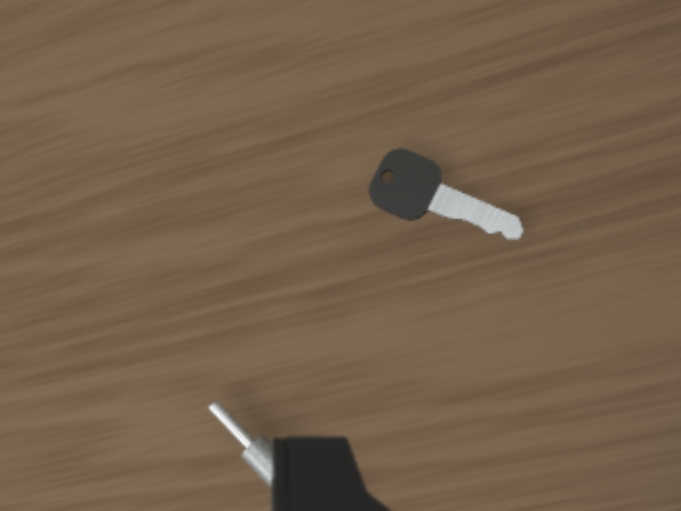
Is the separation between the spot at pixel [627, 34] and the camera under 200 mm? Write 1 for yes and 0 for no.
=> 0
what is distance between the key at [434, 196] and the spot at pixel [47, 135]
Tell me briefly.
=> Somewhere around 130 mm.
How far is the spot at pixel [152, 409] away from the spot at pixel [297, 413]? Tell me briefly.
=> roughly 47 mm
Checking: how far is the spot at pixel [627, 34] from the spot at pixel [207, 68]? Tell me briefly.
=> My estimate is 126 mm.
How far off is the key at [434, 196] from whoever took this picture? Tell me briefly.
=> 272 mm, roughly.
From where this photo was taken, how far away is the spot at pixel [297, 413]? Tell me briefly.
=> Maybe 270 mm.
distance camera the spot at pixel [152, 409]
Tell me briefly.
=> It's about 277 mm away.
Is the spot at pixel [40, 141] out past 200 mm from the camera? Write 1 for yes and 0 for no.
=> 1
